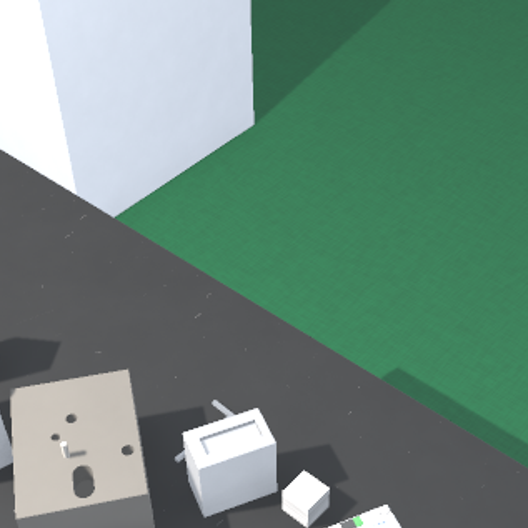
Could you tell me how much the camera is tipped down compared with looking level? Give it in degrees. 42°
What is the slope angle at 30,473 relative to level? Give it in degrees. 0°
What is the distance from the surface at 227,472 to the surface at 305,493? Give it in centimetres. 6.9 cm
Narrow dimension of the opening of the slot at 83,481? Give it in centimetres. 1.6 cm
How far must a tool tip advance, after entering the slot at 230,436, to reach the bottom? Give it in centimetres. 0.5 cm
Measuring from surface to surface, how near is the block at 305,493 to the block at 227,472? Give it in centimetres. 1.6 cm
